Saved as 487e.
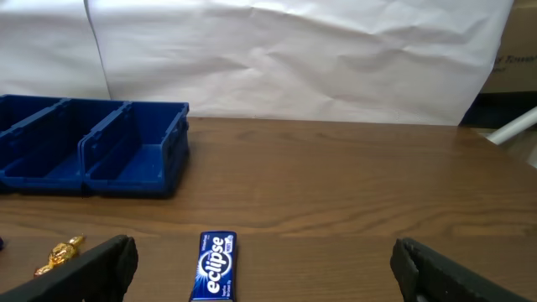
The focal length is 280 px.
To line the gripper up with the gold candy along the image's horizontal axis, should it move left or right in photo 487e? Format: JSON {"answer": "left"}
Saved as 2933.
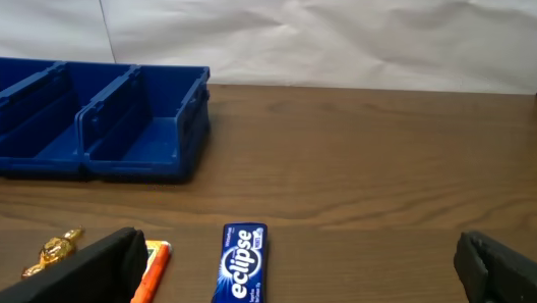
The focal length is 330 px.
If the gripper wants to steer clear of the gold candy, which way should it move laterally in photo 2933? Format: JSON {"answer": "right"}
